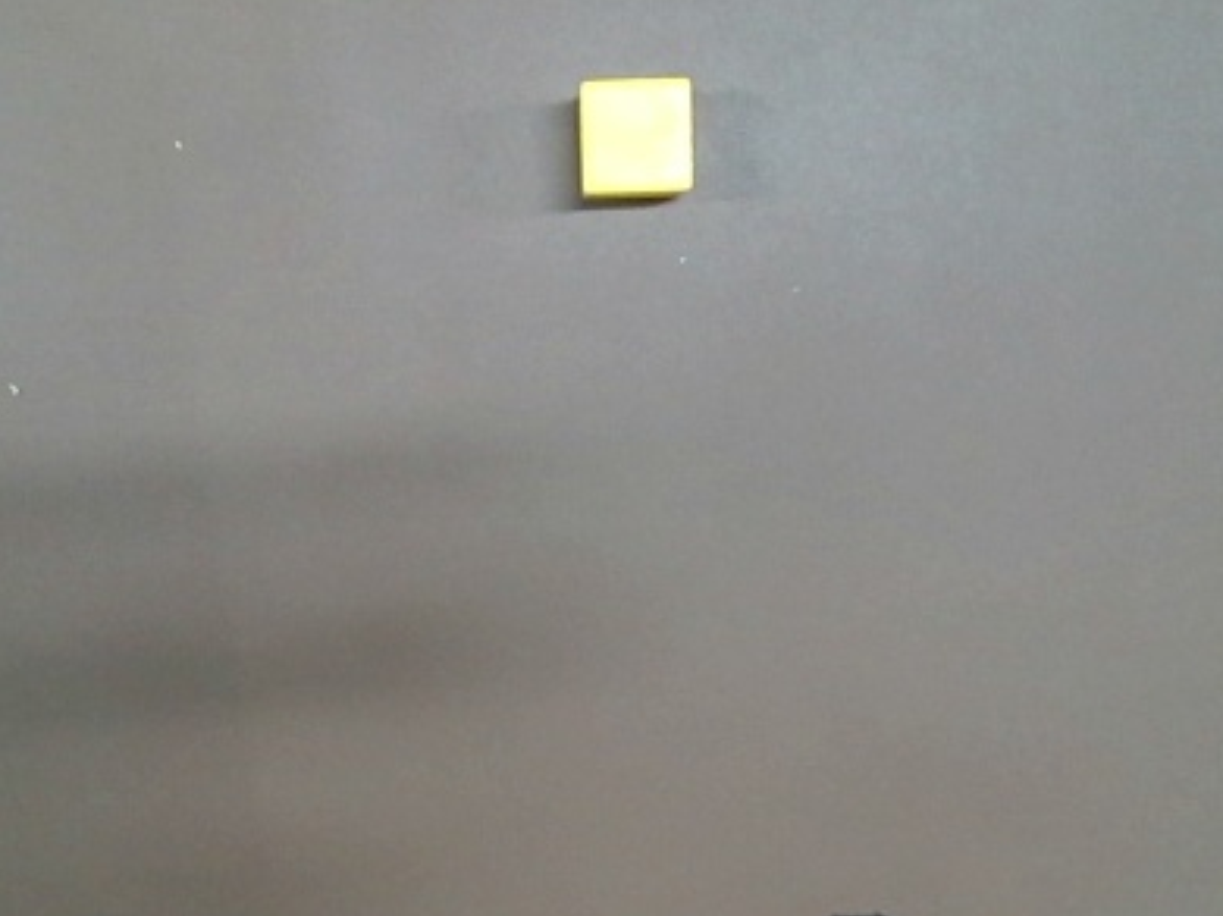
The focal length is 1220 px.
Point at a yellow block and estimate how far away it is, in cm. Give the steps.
Location: (631, 117)
Endpoints: (636, 79), (636, 199)
Size in the image = 199 - 79 = 120 px
Physical size ~ 5.3 cm
Depth = focal length * physical size / size in the image = 1220 * 5.3 / 120 = 53.9 cm
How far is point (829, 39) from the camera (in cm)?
58.6
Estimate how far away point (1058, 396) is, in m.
0.62
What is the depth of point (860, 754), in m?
0.66
